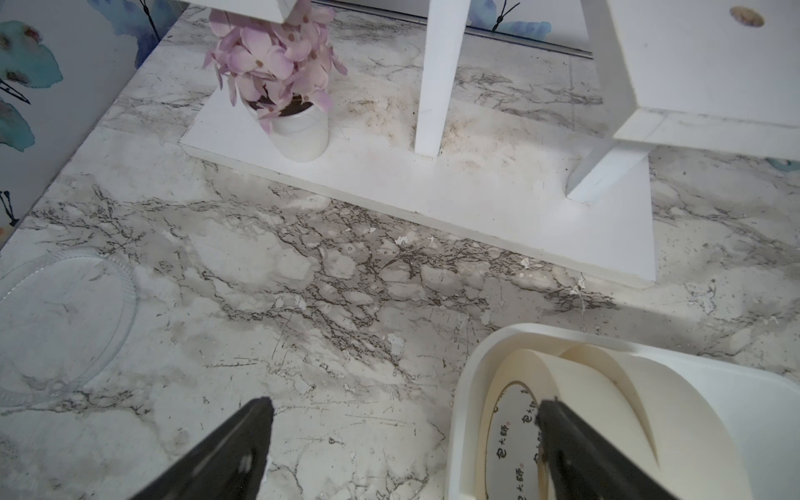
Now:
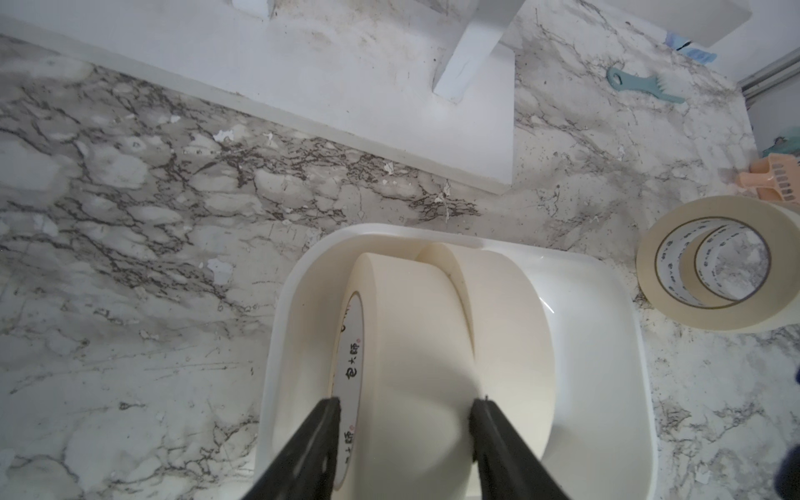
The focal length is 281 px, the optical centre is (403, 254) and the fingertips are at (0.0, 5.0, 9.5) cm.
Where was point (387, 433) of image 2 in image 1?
out of view
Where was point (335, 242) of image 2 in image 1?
[502, 337]
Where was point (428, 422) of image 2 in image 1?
out of view
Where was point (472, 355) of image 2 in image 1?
[656, 465]
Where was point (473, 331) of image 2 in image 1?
[655, 443]
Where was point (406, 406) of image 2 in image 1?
out of view
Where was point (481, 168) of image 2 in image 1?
[620, 266]
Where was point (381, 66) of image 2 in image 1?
[519, 180]
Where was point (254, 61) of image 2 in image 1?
[426, 187]
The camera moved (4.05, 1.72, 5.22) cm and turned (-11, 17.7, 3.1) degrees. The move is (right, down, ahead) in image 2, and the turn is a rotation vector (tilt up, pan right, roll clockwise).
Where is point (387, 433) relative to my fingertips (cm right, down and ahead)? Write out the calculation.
Match in image 1: out of view, so can't triangulate
Estimated depth ≈ 7.6 cm
Right of the camera ≈ -0.5 cm
Down from the camera ≈ 4.5 cm
From the fingertips = (right, down, depth) - fingertips = (-0.5, 4.5, 7.6) - (0.0, 5.0, 9.5) = (-0.5, -0.5, -1.9) cm
Is that point where the fingertips would close? maybe
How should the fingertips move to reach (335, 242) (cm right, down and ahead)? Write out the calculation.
Match in image 1: (502, 337)
Lens distortion: small
Without the rotation = (502, 337) rotated by (11, -17.7, -3.1) degrees = (412, 275)
Parallax in x = 412 - 335 = 77 px
Pixels from centre = 412 - 403 = 9 px
Depth = (focal length × move right - pixels from centre × move ahead) / parallax = (281 × 4.05 - 9 × 5.22) / 77 = (1138.05 - 46.98) / 77 = 1091.07 / 77 = 14.2 cm
Right of the camera = (x - centre x) × depth / focal length = (335 - 403) × 14.2 / 281 = -3.4 cm
Down from the camera = (y - centre y) × depth / focal length = (242 - 254) × 14.2 / 281 = -0.6 cm
From the fingertips = (right, down, depth) - fingertips = (-3.4, -0.6, 14.2) - (0.0, 5.0, 9.5) = (-3.4, -5.6, 4.7) cm
Is that point where the fingertips would close? no
